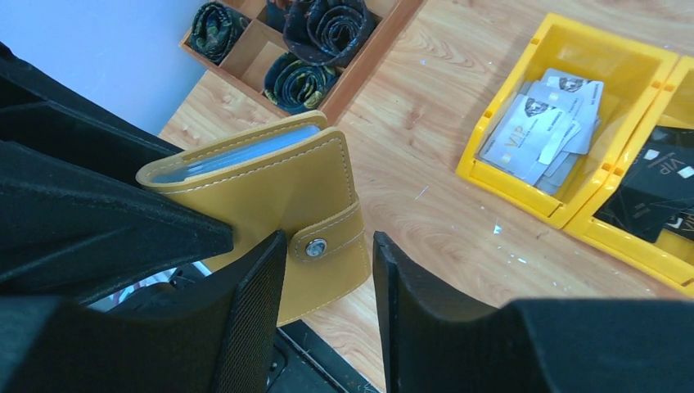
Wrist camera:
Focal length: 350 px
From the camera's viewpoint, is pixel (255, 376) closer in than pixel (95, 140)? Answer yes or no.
yes

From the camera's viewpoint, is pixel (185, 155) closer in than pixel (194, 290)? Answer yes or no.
no

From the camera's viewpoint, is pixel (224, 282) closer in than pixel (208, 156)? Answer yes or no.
yes

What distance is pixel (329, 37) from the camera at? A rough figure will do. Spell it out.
four hundred fifty-eight millimetres

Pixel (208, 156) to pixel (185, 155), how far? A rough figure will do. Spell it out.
eight millimetres

